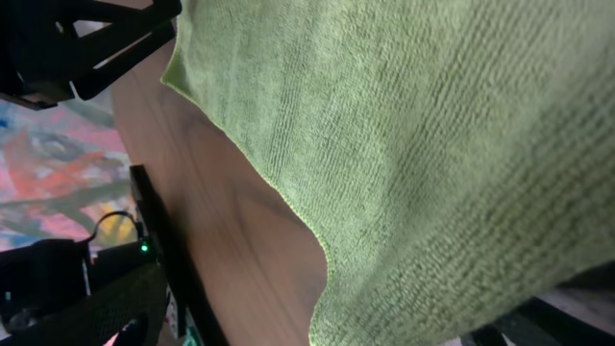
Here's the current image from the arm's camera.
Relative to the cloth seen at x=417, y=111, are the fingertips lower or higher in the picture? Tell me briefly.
The fingertips are lower in the picture.
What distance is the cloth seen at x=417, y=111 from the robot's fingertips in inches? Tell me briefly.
My estimate: 2.6 inches.
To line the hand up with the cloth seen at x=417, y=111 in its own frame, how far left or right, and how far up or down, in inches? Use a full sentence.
The gripper should go 1.4 inches to the right and 1.9 inches up.
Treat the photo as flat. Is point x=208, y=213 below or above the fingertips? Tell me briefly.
In the photo, point x=208, y=213 is above the fingertips.
